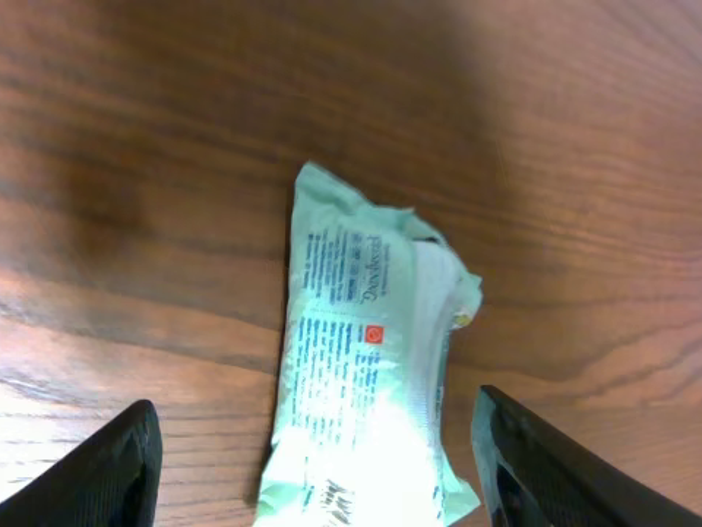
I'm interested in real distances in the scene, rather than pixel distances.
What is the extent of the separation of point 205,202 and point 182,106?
2.9 cm

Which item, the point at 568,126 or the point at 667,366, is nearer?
the point at 568,126

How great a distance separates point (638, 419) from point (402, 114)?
245 mm

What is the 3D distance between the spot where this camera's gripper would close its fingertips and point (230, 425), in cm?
7.4

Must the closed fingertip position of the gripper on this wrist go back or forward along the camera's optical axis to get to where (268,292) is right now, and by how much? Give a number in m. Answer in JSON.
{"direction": "forward", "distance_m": 0.065}

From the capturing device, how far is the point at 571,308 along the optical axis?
252 mm

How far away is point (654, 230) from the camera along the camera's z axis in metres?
0.284

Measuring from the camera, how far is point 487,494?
0.302ft

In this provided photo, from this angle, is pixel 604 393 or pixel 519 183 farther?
pixel 604 393

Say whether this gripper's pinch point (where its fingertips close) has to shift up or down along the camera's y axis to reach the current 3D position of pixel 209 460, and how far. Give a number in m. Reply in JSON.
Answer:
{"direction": "down", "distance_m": 0.032}

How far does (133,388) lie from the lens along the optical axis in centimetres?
13.9

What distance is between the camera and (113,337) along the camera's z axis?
0.134 metres

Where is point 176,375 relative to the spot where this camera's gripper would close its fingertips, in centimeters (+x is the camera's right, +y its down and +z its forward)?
(-4.6, 0.1, 5.2)

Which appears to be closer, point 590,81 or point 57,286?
point 57,286

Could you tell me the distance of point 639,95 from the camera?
0.260 meters

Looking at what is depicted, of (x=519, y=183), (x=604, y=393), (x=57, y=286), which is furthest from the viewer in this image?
(x=604, y=393)

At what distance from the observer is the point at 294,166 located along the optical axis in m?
0.159

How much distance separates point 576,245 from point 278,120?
169mm

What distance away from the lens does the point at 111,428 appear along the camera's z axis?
77 mm

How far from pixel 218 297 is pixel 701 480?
38.1 cm

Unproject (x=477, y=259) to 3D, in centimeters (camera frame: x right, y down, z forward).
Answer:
(5.4, -0.2, 21.2)

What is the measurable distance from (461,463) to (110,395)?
15.9cm

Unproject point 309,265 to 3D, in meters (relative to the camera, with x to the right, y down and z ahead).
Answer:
(-0.014, 0.001, 0.155)

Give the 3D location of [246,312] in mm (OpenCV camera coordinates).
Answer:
(-35, 16, 156)

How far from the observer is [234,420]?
0.159 meters

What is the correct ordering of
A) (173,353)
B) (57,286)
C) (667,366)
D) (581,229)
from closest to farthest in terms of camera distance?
(57,286)
(173,353)
(581,229)
(667,366)

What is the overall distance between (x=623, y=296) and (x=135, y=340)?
0.255 meters
